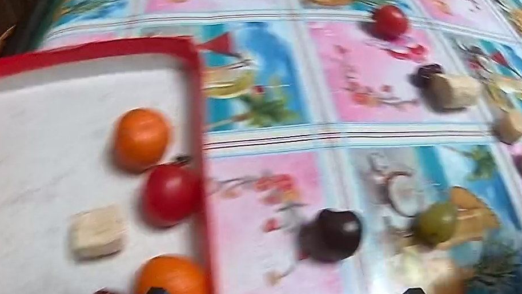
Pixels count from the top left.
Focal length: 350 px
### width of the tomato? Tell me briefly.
To fit around the tomato, the fingers should spread 1.3 in.

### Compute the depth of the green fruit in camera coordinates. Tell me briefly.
The green fruit lies at roughly 7.8 in from the camera.

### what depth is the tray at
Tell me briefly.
The tray is at a depth of 7.5 in.

